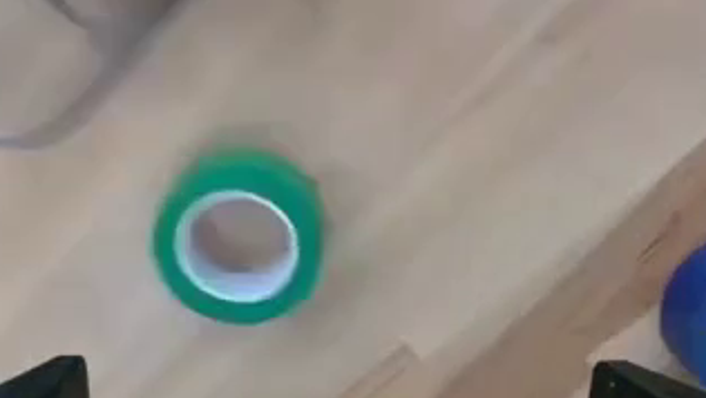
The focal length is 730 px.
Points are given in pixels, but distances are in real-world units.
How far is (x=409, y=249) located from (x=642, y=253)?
8.7cm

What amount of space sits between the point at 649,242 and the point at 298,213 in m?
0.133

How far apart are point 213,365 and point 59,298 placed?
68mm

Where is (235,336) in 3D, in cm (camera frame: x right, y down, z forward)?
(-4.8, 5.6, 28.7)

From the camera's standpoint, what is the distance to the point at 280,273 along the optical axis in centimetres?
25.4

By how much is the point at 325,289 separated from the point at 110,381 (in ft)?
0.329

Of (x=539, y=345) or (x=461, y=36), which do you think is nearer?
(x=461, y=36)

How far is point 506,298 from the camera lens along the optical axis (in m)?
0.286

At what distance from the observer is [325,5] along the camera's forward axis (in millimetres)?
251

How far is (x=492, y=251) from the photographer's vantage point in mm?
280

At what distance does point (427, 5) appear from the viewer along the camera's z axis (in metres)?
0.252

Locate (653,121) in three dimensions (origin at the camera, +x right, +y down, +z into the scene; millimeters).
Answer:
(103, -26, 268)

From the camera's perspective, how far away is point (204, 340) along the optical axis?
28.7 cm

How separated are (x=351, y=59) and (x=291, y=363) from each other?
0.402 feet

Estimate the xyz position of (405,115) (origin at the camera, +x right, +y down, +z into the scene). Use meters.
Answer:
(0.017, -0.029, 0.263)

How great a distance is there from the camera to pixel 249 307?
0.256 metres

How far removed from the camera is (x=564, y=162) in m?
0.271

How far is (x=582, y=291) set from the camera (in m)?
0.287

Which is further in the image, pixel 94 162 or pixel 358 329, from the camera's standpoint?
pixel 358 329

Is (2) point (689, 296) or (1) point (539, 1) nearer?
(1) point (539, 1)

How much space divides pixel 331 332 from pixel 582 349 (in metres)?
0.100
